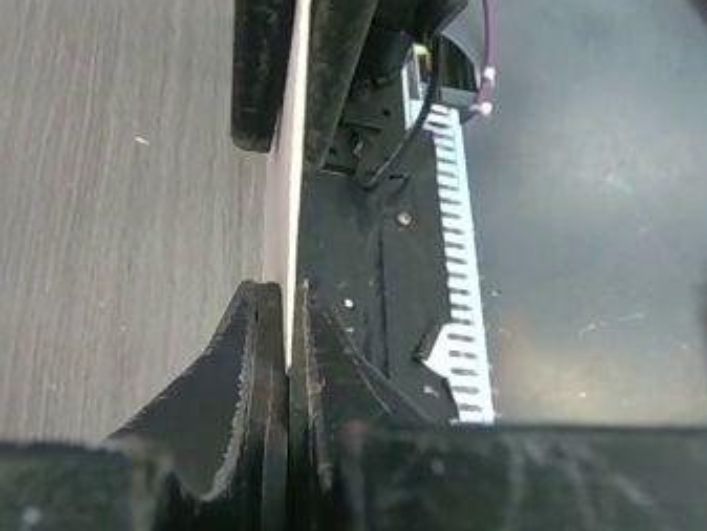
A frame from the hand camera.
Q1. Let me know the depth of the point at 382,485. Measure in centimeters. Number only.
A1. 3.5

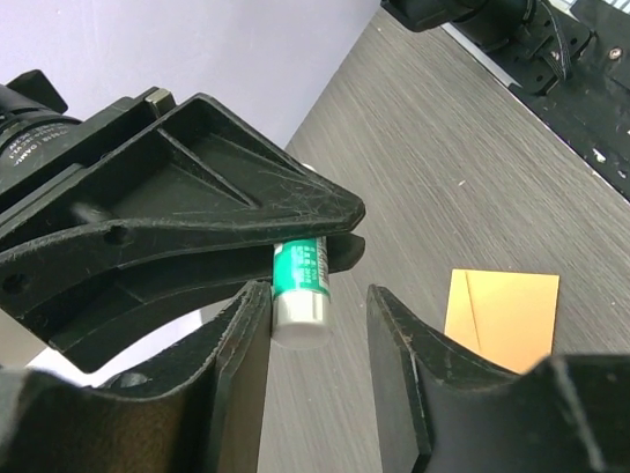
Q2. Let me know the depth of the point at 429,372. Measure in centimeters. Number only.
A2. 7.5

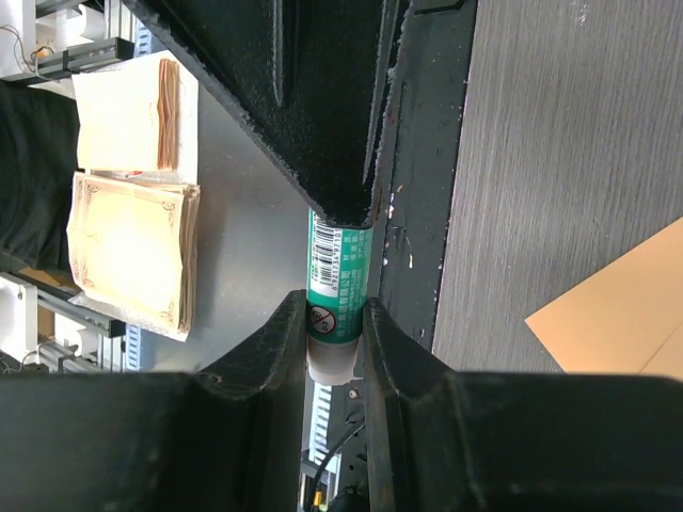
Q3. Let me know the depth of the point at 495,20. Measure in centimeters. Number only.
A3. 34.9

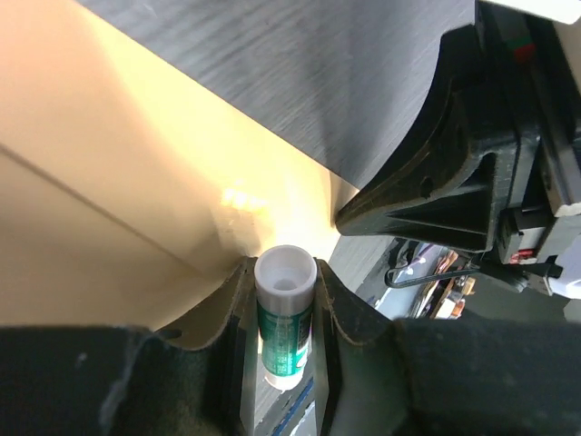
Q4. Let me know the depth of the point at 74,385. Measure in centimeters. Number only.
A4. 3.0

